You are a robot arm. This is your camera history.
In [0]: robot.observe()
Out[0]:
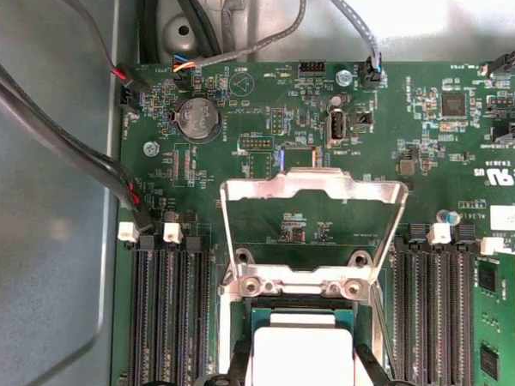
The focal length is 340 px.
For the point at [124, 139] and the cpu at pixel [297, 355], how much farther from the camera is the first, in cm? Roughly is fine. It's 3 centimetres deeper.
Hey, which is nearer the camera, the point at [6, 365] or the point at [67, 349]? The point at [6, 365] sits closer.
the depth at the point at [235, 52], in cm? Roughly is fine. The point at [235, 52] sits about 15 centimetres away.
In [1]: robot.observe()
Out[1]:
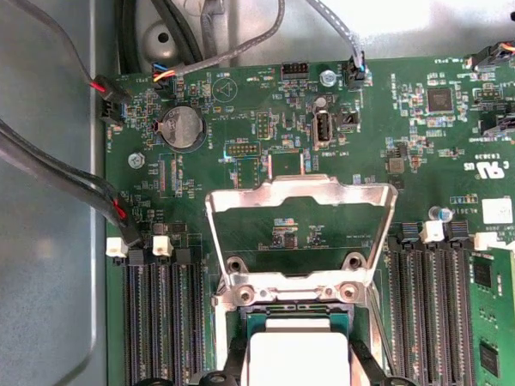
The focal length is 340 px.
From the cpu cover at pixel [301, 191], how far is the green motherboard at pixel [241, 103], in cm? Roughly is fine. Straight line: 8 centimetres.
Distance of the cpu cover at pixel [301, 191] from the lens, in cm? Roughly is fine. 11 centimetres or so.
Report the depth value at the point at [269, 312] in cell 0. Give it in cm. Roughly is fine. Close to 15 centimetres.
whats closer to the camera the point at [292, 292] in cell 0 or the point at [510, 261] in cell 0 The point at [510, 261] in cell 0 is in front.
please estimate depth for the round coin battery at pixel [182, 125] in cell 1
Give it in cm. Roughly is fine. 16 centimetres.
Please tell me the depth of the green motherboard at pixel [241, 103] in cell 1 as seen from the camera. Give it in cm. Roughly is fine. 17 centimetres from the camera.
